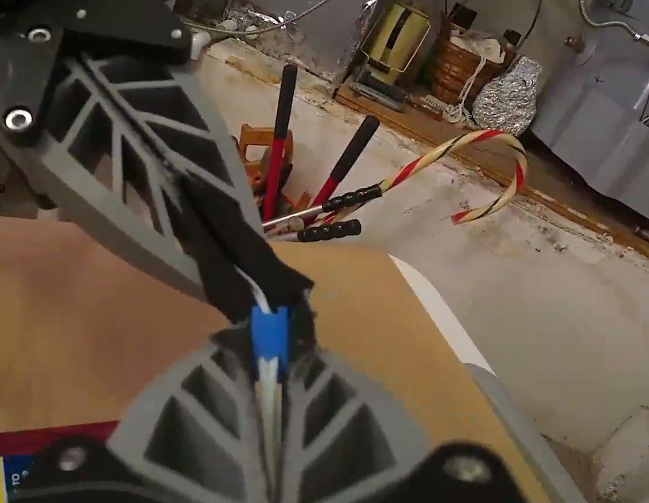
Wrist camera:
[request] The surface at (x=309, y=131) from the blue-and-white zipper located at (x=271, y=330), distance?
1: 485.7 centimetres
2: 116.6 centimetres
3: 57.2 centimetres
4: 238.0 centimetres
[reply] 2: 116.6 centimetres
[request] how far is the surface at (x=631, y=181) from the surface at (x=211, y=148) in real life
1: 137.0 centimetres
2: 394.1 centimetres
3: 232.4 centimetres
[reply] 1: 137.0 centimetres
[request] Depth comparison between the surface at (x=195, y=220) and the blue-and-white zipper located at (x=271, y=330): which is farther?
1: the blue-and-white zipper located at (x=271, y=330)
2: the surface at (x=195, y=220)
[reply] 2: the surface at (x=195, y=220)
[request] distance camera the surface at (x=309, y=131)
1: 124.7 centimetres
2: 44.1 centimetres
3: 74.1 centimetres
[reply] 1: 124.7 centimetres
